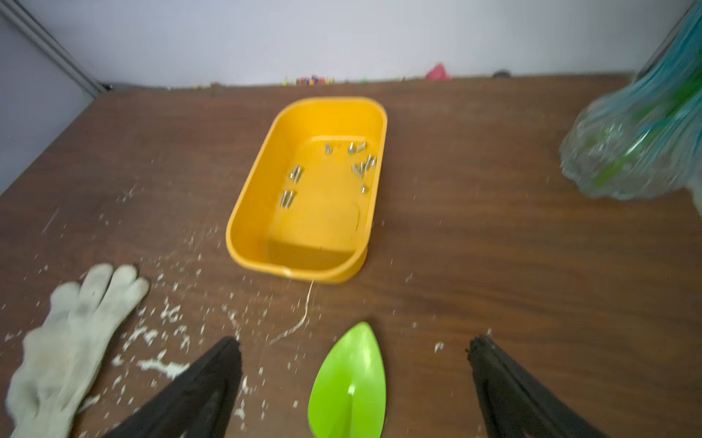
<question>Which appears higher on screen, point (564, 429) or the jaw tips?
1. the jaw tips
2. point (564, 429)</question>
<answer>1. the jaw tips</answer>
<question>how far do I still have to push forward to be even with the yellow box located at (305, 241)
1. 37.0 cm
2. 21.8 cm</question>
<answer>2. 21.8 cm</answer>
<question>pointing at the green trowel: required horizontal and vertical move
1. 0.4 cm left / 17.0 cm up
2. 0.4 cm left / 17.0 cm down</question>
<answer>2. 0.4 cm left / 17.0 cm down</answer>
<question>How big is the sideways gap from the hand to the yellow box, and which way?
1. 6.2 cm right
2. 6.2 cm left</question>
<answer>2. 6.2 cm left</answer>
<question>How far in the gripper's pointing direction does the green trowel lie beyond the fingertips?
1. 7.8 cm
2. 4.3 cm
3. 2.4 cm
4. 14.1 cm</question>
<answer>1. 7.8 cm</answer>
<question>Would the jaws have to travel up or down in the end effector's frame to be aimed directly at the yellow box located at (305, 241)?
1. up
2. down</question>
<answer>2. down</answer>
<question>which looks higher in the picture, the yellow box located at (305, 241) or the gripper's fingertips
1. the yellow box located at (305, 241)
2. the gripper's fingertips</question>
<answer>1. the yellow box located at (305, 241)</answer>
